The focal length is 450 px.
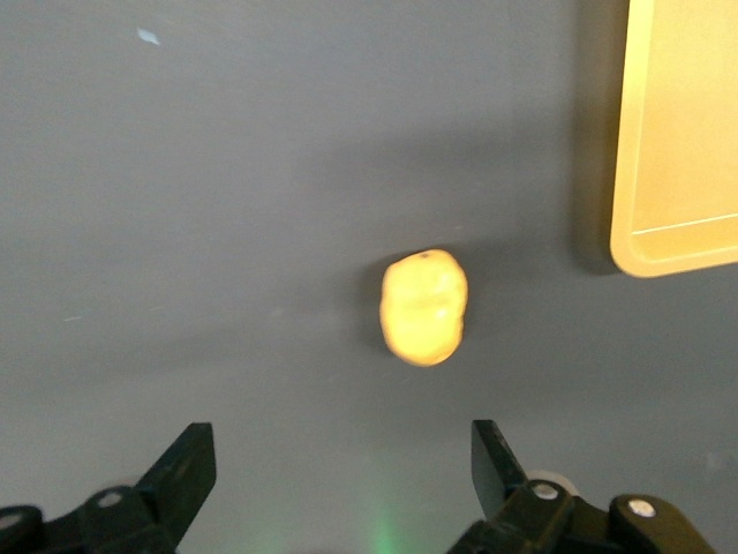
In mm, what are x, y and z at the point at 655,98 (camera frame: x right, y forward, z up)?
(190, 297, 123)

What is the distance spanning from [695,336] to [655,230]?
0.128 metres

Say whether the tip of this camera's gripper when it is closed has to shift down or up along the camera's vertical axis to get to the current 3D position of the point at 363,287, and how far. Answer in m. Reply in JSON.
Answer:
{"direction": "up", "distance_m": 0.057}

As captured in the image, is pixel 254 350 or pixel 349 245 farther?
pixel 254 350

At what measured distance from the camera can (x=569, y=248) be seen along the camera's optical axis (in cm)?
35.1

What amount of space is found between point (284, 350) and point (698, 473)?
0.464 metres

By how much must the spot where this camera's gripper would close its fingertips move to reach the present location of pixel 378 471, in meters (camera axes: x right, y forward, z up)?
(0.017, 0.286, -0.129)

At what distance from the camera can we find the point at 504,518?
94mm

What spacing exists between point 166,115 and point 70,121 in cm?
6.1

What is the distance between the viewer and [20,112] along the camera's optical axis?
28.3 cm

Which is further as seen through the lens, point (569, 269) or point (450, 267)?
point (569, 269)

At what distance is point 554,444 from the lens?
0.448 metres

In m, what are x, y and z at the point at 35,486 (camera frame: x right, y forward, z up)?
(-0.328, 0.432, -0.199)

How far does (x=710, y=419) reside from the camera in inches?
17.54

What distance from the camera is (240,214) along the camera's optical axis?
32.2cm

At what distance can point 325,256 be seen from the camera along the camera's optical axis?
34.1cm

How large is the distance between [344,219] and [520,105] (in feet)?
0.472

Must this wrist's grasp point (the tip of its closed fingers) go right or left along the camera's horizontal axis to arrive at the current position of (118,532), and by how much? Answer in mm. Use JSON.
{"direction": "left", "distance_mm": 42}

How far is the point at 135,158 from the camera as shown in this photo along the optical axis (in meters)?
0.300

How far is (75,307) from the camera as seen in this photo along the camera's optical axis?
34.7 cm

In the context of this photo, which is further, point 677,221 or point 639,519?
point 677,221

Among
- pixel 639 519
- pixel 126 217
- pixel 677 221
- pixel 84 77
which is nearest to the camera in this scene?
pixel 639 519

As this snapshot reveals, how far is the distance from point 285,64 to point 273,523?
44.7cm

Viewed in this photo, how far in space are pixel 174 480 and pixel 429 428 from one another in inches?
13.25

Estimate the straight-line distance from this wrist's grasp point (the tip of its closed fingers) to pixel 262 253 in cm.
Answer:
20.5

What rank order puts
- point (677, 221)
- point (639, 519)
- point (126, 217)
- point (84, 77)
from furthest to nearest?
point (677, 221) > point (126, 217) > point (84, 77) > point (639, 519)

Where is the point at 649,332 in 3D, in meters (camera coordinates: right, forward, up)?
(0.245, 0.393, -0.045)
